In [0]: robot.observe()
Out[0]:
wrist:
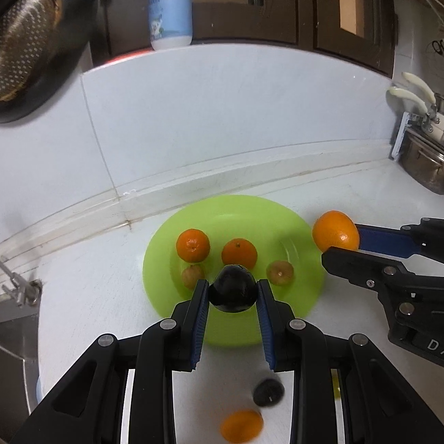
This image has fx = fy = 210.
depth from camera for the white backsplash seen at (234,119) It's about 0.285 metres away.
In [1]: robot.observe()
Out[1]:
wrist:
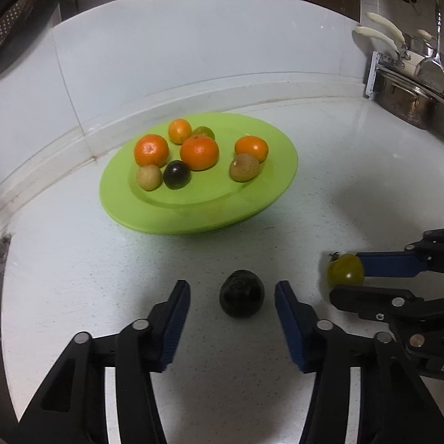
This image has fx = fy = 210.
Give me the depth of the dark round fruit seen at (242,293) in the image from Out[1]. Estimated at 0.114 metres.
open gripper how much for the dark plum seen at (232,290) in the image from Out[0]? My estimate is 0.024 metres.
